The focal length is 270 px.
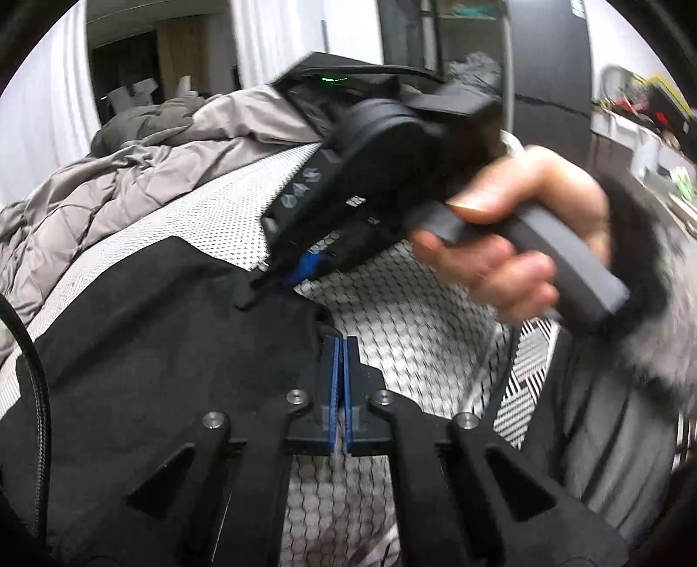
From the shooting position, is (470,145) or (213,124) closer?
(470,145)

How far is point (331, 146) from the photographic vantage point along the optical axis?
0.337ft

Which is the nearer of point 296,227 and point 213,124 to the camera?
point 296,227

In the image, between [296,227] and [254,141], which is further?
[254,141]

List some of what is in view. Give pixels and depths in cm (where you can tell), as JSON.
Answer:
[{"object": "pants", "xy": [174, 340]}, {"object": "bed", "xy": [417, 322]}, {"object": "black cable", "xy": [37, 371]}, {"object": "grey quilt", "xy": [130, 183], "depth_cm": 47.4}]

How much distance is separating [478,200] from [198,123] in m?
0.726

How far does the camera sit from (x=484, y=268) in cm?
10.7

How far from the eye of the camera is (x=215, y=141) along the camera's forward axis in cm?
57.7

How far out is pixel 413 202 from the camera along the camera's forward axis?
12.6 centimetres

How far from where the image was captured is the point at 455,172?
0.115 meters

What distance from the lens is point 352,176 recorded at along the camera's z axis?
0.103m

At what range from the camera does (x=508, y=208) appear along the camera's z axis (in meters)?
0.093

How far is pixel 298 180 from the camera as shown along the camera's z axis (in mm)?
113

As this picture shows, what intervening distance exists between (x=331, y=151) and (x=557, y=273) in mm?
112

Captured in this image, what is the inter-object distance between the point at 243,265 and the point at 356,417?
10.50 inches

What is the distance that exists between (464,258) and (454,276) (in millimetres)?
11

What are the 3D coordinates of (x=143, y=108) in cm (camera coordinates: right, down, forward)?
(-59.9, -53.0, 52.4)

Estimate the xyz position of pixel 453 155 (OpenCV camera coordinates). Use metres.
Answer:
(0.052, -0.057, 0.104)
